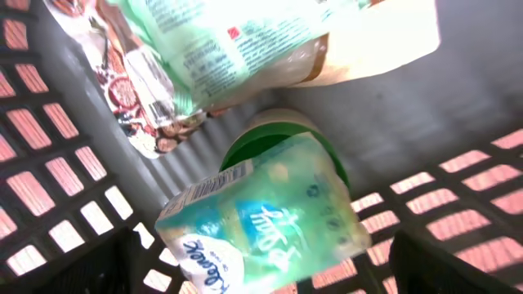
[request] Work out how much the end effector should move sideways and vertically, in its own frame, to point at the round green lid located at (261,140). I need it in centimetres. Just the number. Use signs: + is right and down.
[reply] (0.1, -2.1)
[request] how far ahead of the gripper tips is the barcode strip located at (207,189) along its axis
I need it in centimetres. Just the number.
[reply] 2.2
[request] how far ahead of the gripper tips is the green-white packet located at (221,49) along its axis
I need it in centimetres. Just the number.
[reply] 7.3
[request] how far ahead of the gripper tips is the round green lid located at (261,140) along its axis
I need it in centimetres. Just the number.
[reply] 4.2
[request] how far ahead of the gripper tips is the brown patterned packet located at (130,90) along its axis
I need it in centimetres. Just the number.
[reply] 10.7
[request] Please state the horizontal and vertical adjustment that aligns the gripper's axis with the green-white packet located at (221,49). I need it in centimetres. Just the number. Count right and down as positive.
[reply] (-2.0, -5.8)
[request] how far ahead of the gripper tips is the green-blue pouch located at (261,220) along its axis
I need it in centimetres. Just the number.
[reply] 0.7
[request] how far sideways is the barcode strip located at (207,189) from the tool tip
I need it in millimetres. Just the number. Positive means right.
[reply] -22
